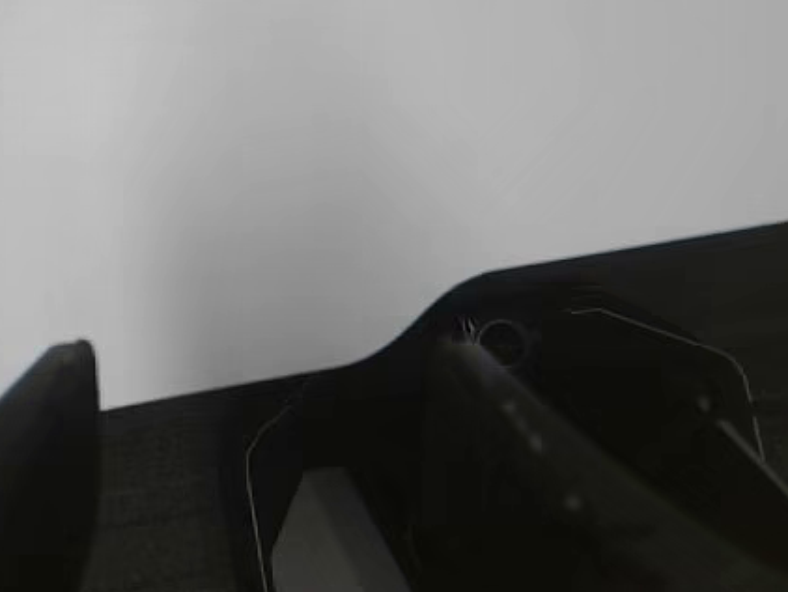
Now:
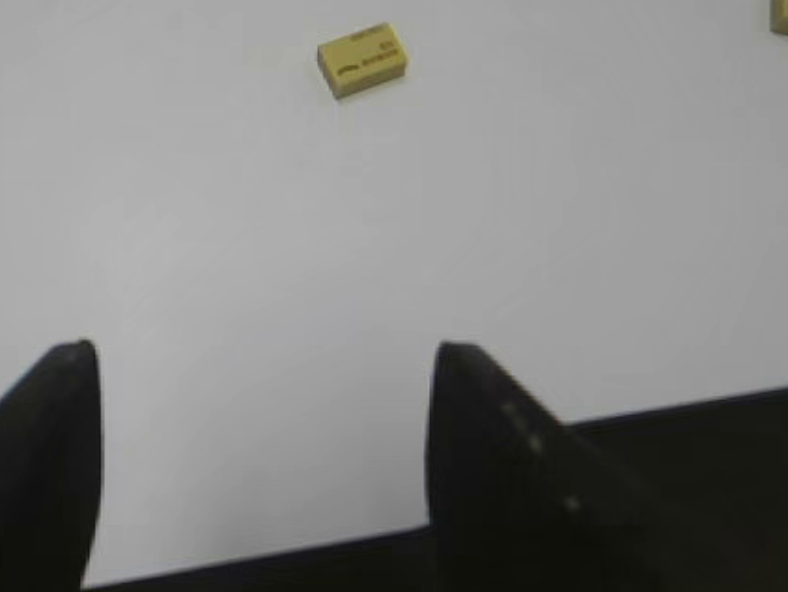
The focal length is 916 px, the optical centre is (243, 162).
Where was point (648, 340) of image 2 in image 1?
[583, 195]
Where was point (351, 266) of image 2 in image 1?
[294, 118]
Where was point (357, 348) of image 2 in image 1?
[296, 204]
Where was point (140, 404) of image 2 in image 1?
[79, 261]
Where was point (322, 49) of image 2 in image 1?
out of view
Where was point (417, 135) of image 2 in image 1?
out of view
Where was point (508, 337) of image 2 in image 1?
[447, 192]
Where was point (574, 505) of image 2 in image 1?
on the gripper
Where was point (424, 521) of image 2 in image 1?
[351, 367]
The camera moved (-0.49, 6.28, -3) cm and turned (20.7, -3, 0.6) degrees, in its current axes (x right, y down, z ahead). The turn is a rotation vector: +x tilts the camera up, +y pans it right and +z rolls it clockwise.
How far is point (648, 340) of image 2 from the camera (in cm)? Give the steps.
In image 1: (583, 195)
Lens distortion: small
Corrected for the turn = (583, 195) rotated by (-20.7, 3, -0.6) degrees = (673, 547)
Disparity in y = 547 - 340 = 207 px
Pixels from centre = 547 - 162 = 385 px
Depth = (focal length × move down - pixels from centre × move ahead) / disparity = (916 × 6.28 - 385 × (-3)) / 207 = (5752.48 - (-1155)) / 207 = 6907.48 / 207 = 33.4 cm
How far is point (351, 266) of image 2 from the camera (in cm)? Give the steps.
In image 1: (294, 118)
Lens distortion: small
Corrected for the turn = (294, 118) rotated by (-20.7, 3, -0.6) degrees = (348, 459)
Disparity in y = 459 - 266 = 193 px
Pixels from centre = 459 - 162 = 297 px
Depth = (focal length × move down - pixels from centre × move ahead) / disparity = (916 × 6.28 - 297 × (-3)) / 193 = (5752.48 - (-891)) / 193 = 6643.48 / 193 = 34.4 cm
